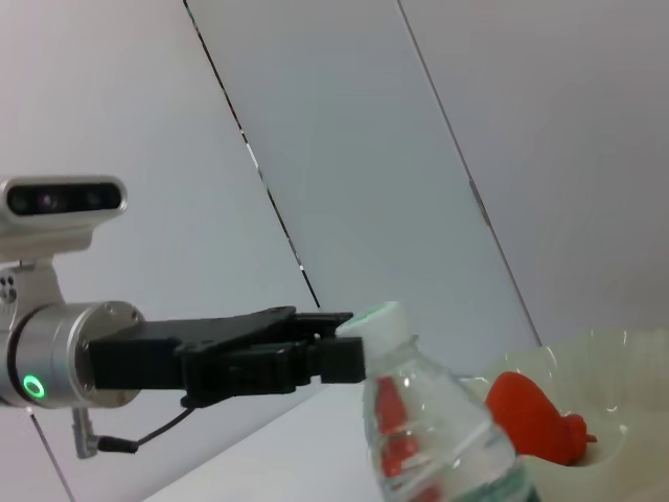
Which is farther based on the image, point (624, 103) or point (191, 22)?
point (191, 22)

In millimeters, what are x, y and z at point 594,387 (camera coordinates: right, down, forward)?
(202, 108, 512)

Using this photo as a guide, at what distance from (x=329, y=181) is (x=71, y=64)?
1.205ft

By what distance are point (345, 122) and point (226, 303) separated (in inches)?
12.70

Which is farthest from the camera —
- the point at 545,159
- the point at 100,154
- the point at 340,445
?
the point at 100,154

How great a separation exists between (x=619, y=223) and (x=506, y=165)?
4.45 inches

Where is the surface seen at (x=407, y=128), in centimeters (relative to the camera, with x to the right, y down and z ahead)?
(6.8, -13.0, 65.9)

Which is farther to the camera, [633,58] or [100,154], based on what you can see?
[100,154]

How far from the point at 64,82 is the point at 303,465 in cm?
56.4

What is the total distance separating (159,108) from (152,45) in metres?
0.087

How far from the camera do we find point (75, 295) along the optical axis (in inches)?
31.86

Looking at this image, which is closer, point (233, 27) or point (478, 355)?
point (478, 355)

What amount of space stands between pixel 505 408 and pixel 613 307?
0.548 ft

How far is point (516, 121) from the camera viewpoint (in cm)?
55.1

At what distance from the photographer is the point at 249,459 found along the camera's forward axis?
2.559 ft

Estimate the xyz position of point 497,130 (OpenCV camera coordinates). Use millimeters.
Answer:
(139, -110, 570)

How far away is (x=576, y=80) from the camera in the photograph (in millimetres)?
493

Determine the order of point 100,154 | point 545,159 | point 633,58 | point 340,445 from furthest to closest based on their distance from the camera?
1. point 100,154
2. point 340,445
3. point 545,159
4. point 633,58

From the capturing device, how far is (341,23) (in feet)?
2.236

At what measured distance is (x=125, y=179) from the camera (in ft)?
2.776

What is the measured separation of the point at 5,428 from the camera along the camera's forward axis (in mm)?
761

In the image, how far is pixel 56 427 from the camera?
0.788m

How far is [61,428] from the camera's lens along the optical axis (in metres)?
0.790
